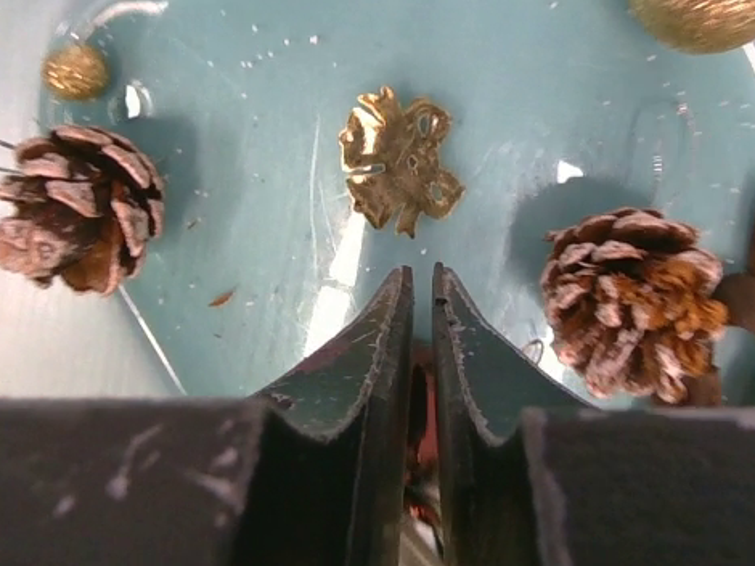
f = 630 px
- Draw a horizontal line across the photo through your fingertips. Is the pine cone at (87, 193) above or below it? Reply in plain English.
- In the photo, the pine cone at (87, 193) is above the fingertips.
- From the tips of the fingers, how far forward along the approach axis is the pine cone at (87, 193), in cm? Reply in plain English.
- Projected onto the approach axis, the distance from the fingertips to the pine cone at (87, 193) comes to 1.0 cm.
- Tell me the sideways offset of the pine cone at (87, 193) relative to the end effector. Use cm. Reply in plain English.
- Laterally, the pine cone at (87, 193) lies away from the gripper tips by 7.5 cm left.
